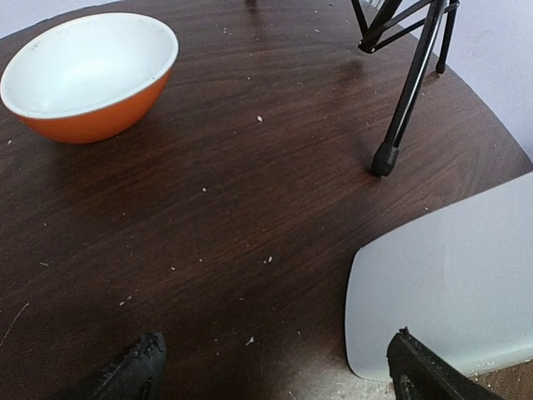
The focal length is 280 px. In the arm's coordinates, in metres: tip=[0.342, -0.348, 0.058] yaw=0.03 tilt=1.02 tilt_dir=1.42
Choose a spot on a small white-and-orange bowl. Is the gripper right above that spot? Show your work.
Small white-and-orange bowl: pixel (86, 79)
Where the gripper would land: (253, 355)
Error right in the image ≈ -0.142 m
Error up in the image ≈ 0.160 m
Image right, in the arm's axes = (cos(yaw), sin(yaw)) = (cos(0.03), sin(0.03)) = (1.000, 0.030)
Image up, in the arm's axes = (-sin(yaw), cos(yaw)) = (-0.030, 1.000)
Move = error right × image right + error up × image up = -0.142 × (1.000, 0.030) + 0.160 × (-0.030, 1.000) = (-0.147, 0.156) m
Goal = tip + move = (0.342, -0.348) + (-0.147, 0.156) = (0.195, -0.192) m
Length of the move = √((-0.147)² + 0.156²) = 0.214 m
Lined up (within 0.02 m)? 0.214 ≥ 0.02, so no
